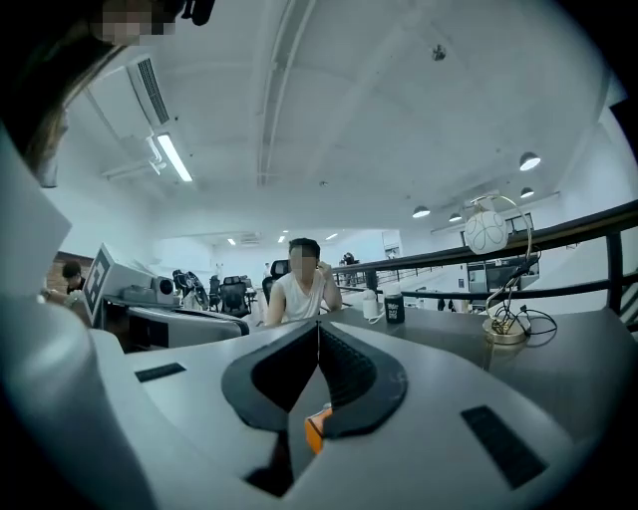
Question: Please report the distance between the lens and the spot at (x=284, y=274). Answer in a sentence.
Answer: The spot at (x=284, y=274) appears at a camera distance of 1.35 metres.

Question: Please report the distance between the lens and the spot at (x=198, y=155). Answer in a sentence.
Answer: The spot at (x=198, y=155) appears at a camera distance of 2.20 metres.

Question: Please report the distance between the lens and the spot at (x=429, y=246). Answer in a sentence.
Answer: The spot at (x=429, y=246) appears at a camera distance of 5.17 metres.

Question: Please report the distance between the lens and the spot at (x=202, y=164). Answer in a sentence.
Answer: The spot at (x=202, y=164) appears at a camera distance of 2.45 metres.

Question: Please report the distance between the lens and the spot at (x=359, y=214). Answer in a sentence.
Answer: The spot at (x=359, y=214) appears at a camera distance of 4.32 metres.

